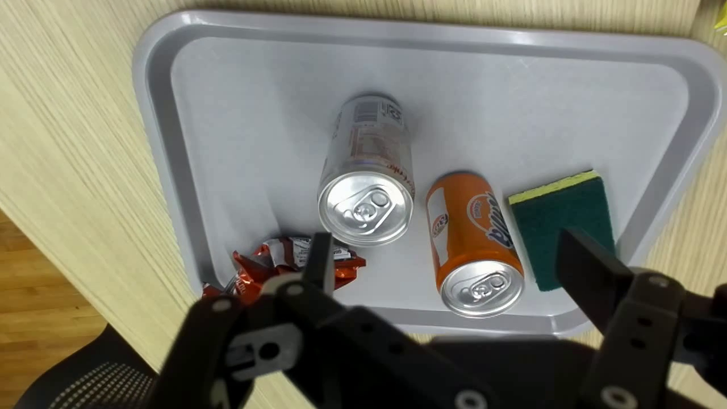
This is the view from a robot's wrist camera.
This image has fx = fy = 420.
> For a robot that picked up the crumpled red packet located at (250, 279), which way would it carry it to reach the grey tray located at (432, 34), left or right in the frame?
right
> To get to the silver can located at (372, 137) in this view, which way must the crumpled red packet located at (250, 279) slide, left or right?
right
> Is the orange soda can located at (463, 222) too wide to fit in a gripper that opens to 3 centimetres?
Yep
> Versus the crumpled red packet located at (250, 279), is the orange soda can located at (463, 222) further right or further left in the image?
right
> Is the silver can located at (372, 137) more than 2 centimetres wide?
Yep
